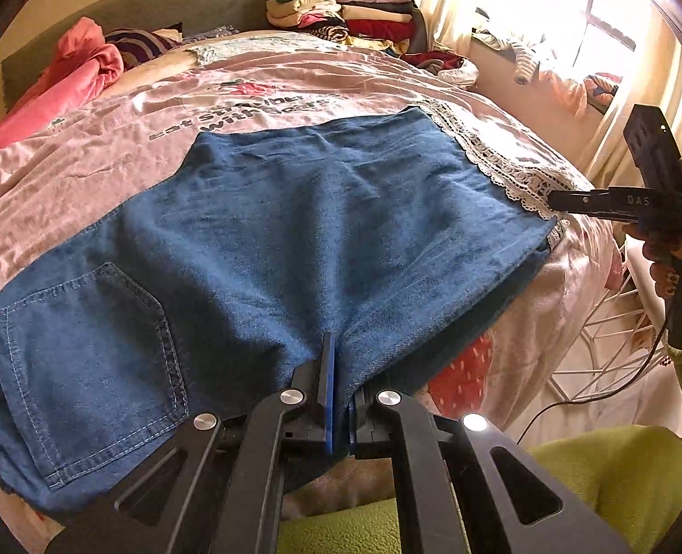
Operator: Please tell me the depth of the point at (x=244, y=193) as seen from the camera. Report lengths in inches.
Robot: 6.5
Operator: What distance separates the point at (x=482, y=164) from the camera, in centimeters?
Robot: 23.6
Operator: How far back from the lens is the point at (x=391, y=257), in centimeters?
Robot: 15.4
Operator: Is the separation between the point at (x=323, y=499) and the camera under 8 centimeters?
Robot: no
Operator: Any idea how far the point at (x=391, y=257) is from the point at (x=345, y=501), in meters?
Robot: 0.137
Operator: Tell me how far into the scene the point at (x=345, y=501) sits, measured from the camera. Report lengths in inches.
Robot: 4.2
